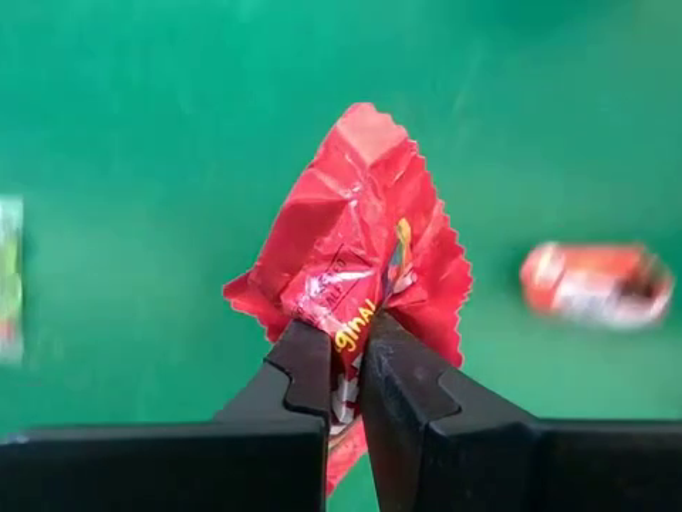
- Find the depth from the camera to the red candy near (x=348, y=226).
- 10 cm
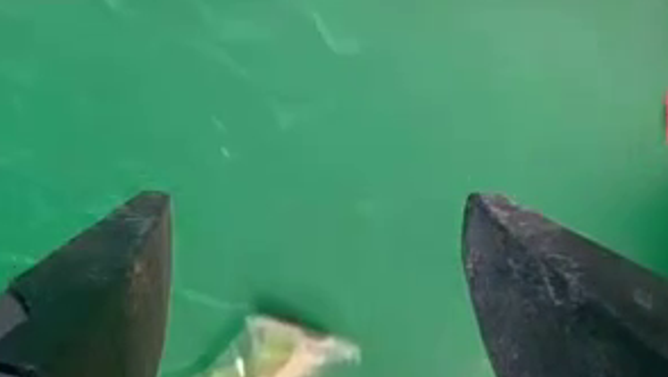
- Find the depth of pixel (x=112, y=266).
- 8 cm
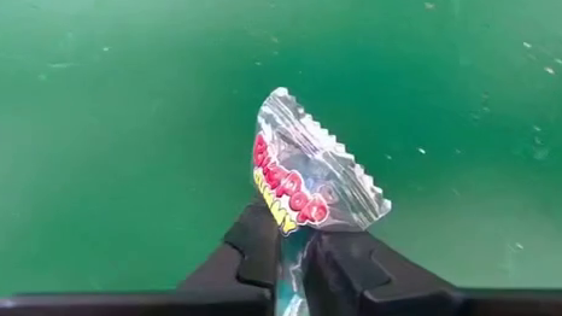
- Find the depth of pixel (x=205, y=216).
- 10 cm
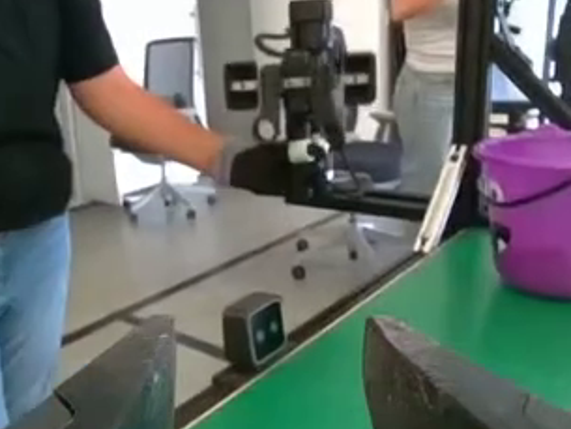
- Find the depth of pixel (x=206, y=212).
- 433 cm
